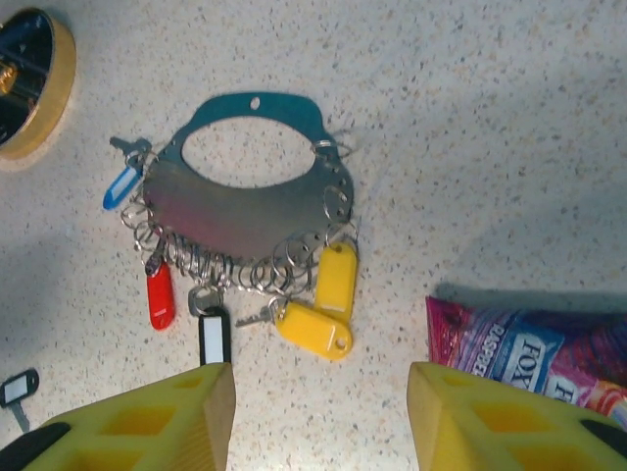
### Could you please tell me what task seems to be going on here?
Sorting or hanging tagged keys

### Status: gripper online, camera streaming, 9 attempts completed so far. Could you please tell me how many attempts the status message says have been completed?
The status message says 9 attempts have been completed.

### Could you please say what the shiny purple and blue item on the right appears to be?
A packaged snack or candy

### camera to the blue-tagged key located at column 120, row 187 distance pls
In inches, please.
12.2

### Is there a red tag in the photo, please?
Yes, there is.

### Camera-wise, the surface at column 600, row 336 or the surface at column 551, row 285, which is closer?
surface at column 600, row 336

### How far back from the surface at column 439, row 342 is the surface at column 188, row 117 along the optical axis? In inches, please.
4.7

